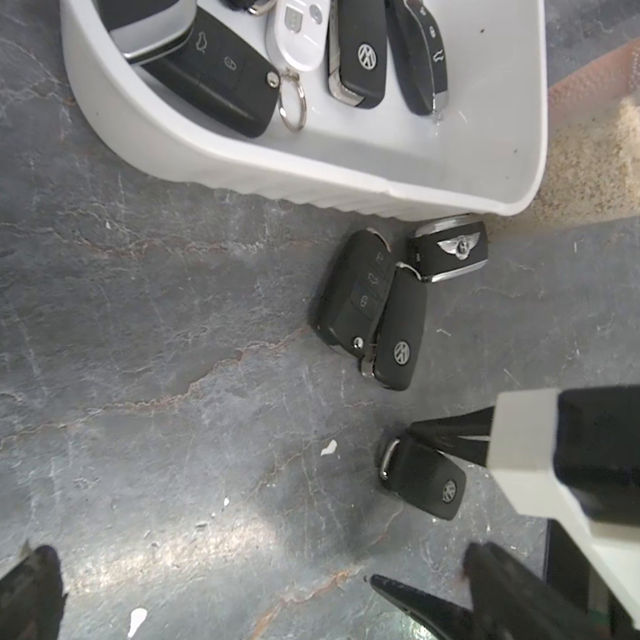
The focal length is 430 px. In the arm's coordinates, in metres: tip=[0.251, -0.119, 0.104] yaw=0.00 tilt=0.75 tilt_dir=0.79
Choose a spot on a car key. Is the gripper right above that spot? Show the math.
Car key: at (219, 73)
Spot straight below the gripper: (133, 458)
Error right in the image ~ 0.029 m
Error up in the image ~ 0.151 m
Image right, in the arm's axes = (cos(yaw), sin(yaw)) = (cos(0.00), sin(0.00)) = (1.000, 0.000)
Image up, in the arm's axes = (-sin(yaw), cos(yaw)) = (0.000, 1.000)
Move = error right * image right + error up * image up = 0.029 * (1.000, 0.000) + 0.151 * (0.000, 1.000) = (0.029, 0.151) m
Target = tip + move = (0.251, -0.119) + (0.029, 0.151) = (0.280, 0.032) m
Distance to move = sqrt(0.029**2 + 0.151**2) = 0.154 m
Lined up (within 0.02 m)? 0.154 >= 0.02, so no
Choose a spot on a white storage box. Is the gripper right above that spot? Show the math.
White storage box: at (380, 161)
Spot straight below the gripper: (133, 458)
Error right in the image ~ 0.144 m
Error up in the image ~ 0.145 m
Image right, in the arm's axes = (cos(yaw), sin(yaw)) = (cos(0.00), sin(0.00)) = (1.000, 0.000)
Image up, in the arm's axes = (-sin(yaw), cos(yaw)) = (0.000, 1.000)
Move = error right * image right + error up * image up = 0.144 * (1.000, 0.000) + 0.145 * (0.000, 1.000) = (0.144, 0.145) m
Target = tip + move = (0.251, -0.119) + (0.144, 0.145) = (0.395, 0.026) m
Distance to move = sqrt(0.144**2 + 0.145**2) = 0.204 m
Lined up (within 0.02 m)? 0.204 >= 0.02, so no
